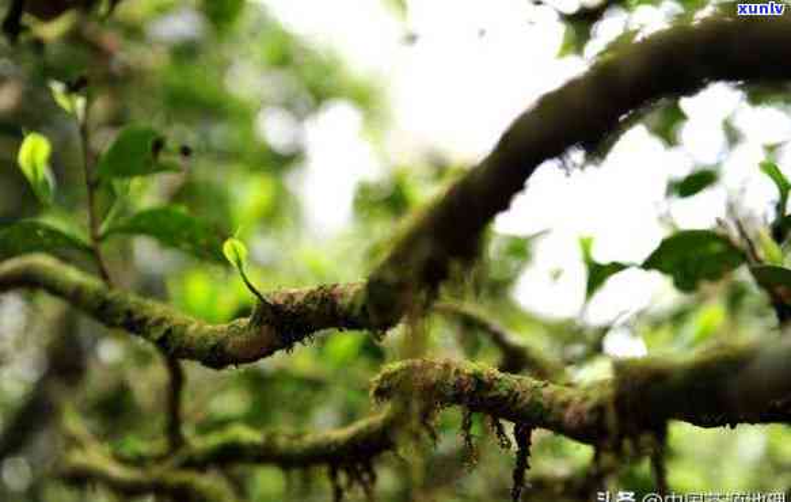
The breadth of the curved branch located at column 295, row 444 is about 0.7 inches.
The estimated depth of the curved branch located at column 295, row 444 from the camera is 31.3 inches.
